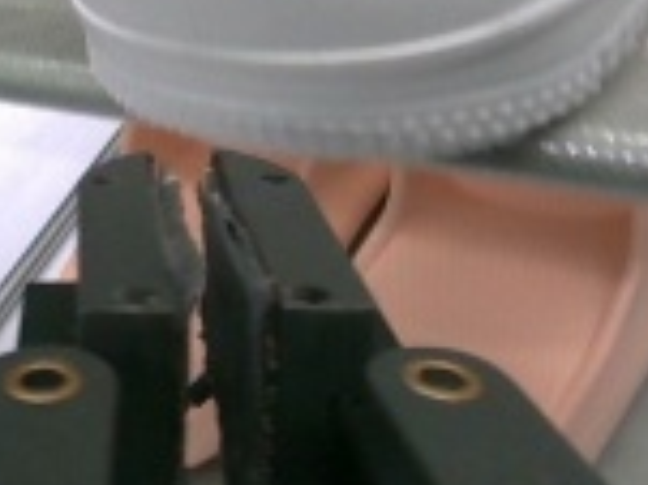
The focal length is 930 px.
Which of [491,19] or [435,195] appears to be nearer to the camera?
[491,19]

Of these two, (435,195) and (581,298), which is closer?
(581,298)

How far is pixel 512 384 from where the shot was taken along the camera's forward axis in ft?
0.256

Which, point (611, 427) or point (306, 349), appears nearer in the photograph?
point (306, 349)

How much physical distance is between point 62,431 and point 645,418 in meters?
0.274

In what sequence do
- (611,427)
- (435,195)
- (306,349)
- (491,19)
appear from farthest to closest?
(435,195), (611,427), (491,19), (306,349)

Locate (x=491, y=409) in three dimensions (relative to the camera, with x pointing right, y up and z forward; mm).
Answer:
(12, -12, 74)

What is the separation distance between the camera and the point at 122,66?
121 millimetres

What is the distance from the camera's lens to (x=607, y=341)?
11.77 inches

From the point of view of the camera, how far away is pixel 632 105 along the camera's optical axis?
140 mm

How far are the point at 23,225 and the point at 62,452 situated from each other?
0.370m

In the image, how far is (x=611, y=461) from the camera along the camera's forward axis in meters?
0.305

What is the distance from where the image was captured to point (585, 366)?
29.5 centimetres

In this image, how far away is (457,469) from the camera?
0.067 meters

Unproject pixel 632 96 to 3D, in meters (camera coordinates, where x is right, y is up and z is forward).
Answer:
(0.041, 0.021, 0.141)

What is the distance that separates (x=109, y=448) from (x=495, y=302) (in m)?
0.259

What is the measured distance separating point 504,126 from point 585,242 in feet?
0.678

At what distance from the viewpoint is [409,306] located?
1.041 feet

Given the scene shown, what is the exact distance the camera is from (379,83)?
4.73 inches

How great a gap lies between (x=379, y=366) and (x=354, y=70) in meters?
0.051

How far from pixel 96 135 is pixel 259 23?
1.145ft

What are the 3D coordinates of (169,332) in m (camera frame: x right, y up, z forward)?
(-0.013, -0.008, 0.081)

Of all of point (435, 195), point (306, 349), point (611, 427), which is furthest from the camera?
point (435, 195)
